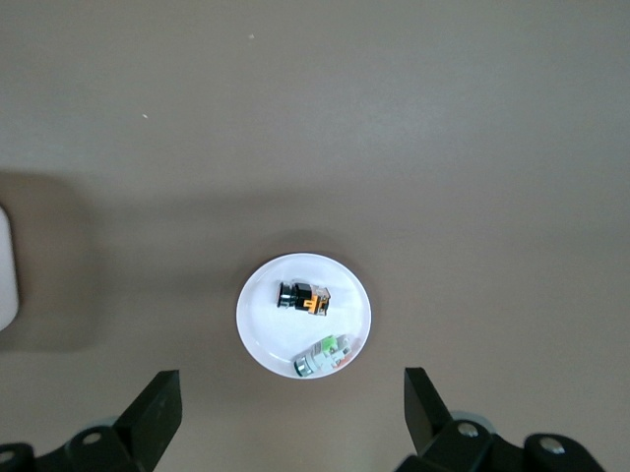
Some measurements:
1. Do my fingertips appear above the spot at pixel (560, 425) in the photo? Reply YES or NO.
YES
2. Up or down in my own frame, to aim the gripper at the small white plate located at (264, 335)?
down
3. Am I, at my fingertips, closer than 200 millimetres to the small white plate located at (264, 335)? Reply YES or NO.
NO
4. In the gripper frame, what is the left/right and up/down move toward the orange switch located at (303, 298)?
left by 4 millimetres, down by 57 millimetres
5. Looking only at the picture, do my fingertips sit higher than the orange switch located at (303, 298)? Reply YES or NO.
NO
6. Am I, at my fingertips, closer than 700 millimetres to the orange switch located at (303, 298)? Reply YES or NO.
YES
